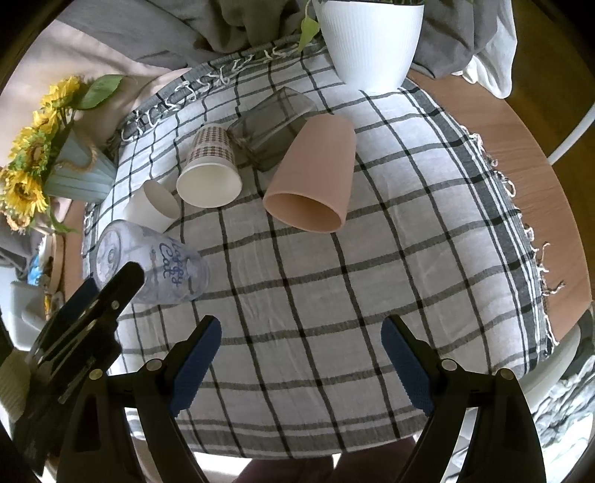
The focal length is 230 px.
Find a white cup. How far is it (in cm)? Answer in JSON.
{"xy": [153, 208], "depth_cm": 22.1}
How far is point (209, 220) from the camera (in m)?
0.263
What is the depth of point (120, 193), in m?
0.327
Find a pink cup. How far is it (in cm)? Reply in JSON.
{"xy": [308, 191], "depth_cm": 16.6}
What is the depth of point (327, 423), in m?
0.188
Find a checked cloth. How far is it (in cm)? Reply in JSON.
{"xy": [432, 245], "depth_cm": 20.5}
